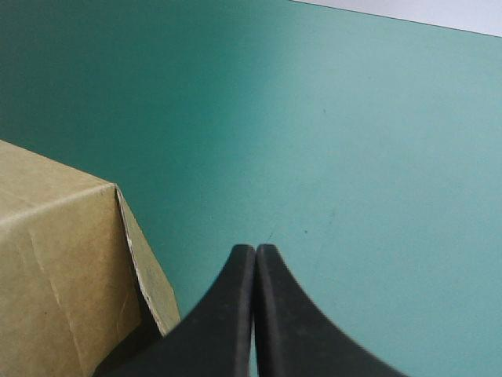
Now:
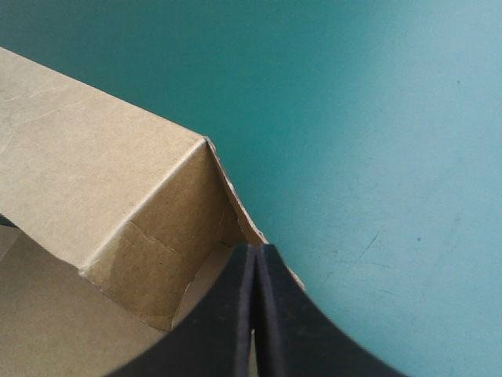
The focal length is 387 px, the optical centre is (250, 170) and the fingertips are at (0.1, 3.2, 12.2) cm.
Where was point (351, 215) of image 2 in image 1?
[250, 218]
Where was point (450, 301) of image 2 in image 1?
[335, 279]
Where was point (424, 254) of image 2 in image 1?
[311, 244]
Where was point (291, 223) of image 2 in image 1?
[197, 230]
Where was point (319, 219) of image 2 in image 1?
[222, 224]
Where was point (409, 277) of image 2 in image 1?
[301, 264]
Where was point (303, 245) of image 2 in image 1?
[210, 248]
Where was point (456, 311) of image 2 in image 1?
[340, 286]
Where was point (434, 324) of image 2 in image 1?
[325, 299]
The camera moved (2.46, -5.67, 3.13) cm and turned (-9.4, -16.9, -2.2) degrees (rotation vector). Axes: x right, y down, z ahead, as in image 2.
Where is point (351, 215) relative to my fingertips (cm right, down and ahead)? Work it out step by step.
Same point in image 1: (250, 218)
Lens distortion: small
Without the rotation = (250, 218) rotated by (9.4, 16.9, 2.2) degrees = (367, 157)
Shift in y = 157 - 215 = -58 px
Pixels from centre = 157 - 170 = -13 px
Depth = (focal length * move down - pixels from centre * move ahead) / shift = (387 * (-5.67) - (-13) * 3.13) / (-58) = (-2194.29 - (-40.69)) / (-58) = -2153.6 / (-58) = 37.1 cm
Right of the camera = (x - centre x) * depth / focal length = (351 - 250) * 37.1 / 387 = 9.7 cm
Down from the camera = (y - centre y) * depth / focal length = (215 - 170) * 37.1 / 387 = 4.3 cm
Offset = (right, down, depth) - fingertips = (9.7, 4.3, 37.1) - (0.1, 3.2, 12.2) = (9.6, 1.1, 24.9) cm
Between the fingers? no
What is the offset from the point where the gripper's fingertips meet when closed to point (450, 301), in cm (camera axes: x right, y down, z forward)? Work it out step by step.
Same point in image 1: (335, 279)
Lens distortion: small
Without the rotation = (335, 279) rotated by (9.4, 16.9, 2.2) degrees = (458, 227)
Shift in y = 227 - 301 = -74 px
Pixels from centre = 227 - 170 = 57 px
Depth = (focal length * move down - pixels from centre * move ahead) / shift = (387 * (-5.67) - 57 * 3.13) / (-74) = (-2194.29 - 178.41) / (-74) = -2372.7 / (-74) = 32.1 cm
Right of the camera = (x - centre x) * depth / focal length = (450 - 250) * 32.1 / 387 = 16.6 cm
Down from the camera = (y - centre y) * depth / focal length = (301 - 170) * 32.1 / 387 = 10.9 cm
Offset = (right, down, depth) - fingertips = (16.6, 10.9, 32.1) - (0.1, 3.2, 12.2) = (16.5, 7.7, 19.9) cm
Between the fingers? no
